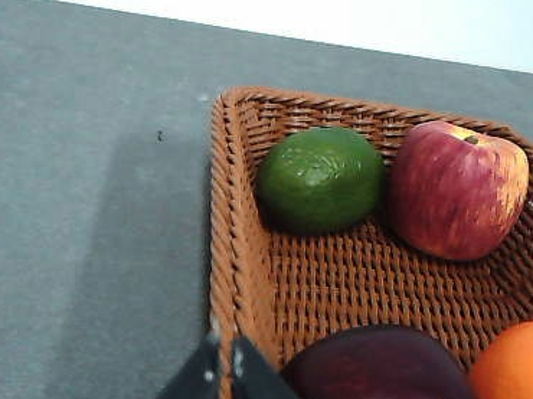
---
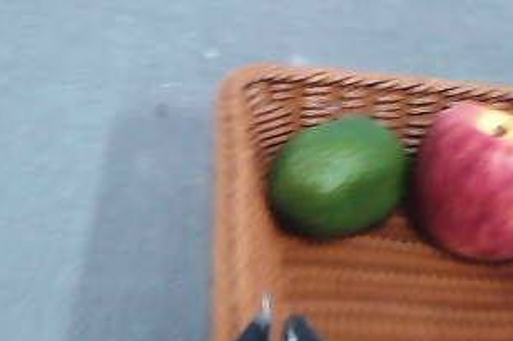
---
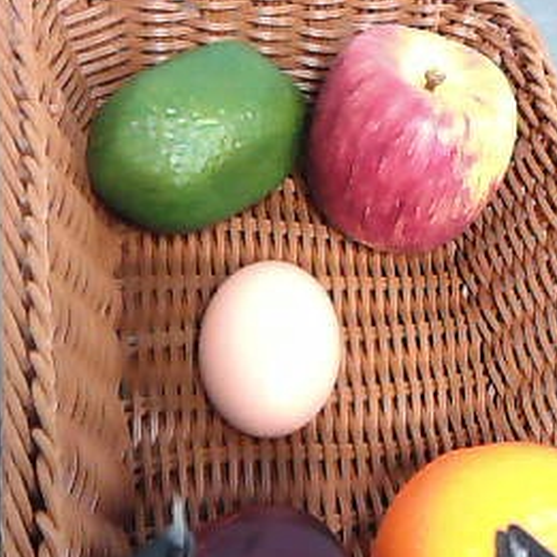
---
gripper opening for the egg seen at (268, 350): 0.044 metres
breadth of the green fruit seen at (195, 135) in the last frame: 0.053 metres
